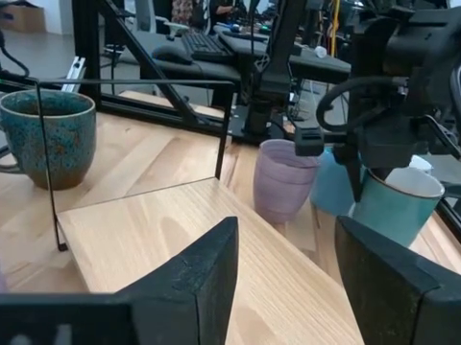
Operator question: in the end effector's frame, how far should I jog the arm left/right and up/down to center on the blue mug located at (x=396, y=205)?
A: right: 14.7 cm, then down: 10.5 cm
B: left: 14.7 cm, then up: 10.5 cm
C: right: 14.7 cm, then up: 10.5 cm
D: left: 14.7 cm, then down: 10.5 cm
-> A: right: 14.7 cm, then down: 10.5 cm
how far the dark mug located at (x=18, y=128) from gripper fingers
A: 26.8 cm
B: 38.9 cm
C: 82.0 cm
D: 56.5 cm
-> B: 38.9 cm
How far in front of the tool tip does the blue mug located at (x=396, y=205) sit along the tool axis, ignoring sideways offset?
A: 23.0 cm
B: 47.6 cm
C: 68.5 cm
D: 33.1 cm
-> A: 23.0 cm
